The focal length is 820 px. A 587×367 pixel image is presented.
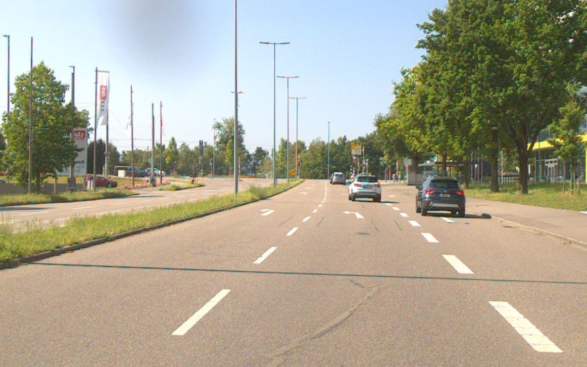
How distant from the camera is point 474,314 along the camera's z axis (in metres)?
9.21

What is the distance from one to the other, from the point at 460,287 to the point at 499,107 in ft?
147

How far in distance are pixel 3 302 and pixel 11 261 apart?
11.0ft

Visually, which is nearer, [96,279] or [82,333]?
[82,333]

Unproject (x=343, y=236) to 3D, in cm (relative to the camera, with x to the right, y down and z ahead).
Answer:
(121, 122, 1978)

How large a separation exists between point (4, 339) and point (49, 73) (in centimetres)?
6212

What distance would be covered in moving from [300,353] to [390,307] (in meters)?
2.77

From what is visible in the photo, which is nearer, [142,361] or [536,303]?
[142,361]

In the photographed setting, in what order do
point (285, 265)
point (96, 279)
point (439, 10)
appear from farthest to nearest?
1. point (439, 10)
2. point (285, 265)
3. point (96, 279)

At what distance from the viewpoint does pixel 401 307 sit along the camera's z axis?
9634mm

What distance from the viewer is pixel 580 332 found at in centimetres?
825

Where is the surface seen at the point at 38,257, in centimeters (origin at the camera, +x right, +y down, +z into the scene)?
(-417, 116, 1339)

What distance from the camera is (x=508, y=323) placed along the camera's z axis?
8.68 meters

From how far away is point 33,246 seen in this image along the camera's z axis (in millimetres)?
13886

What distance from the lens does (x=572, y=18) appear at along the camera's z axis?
160ft

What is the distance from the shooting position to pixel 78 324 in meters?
8.04

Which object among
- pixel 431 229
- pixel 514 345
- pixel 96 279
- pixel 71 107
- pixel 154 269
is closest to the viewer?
pixel 514 345

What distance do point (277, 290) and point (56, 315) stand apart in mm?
3102

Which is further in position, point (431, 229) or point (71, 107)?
point (71, 107)

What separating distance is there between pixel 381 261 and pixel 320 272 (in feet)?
7.02

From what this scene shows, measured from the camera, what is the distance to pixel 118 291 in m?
10.3

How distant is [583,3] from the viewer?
48.6 metres

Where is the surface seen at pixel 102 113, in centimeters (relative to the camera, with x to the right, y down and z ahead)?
(-1822, -634, 7824)
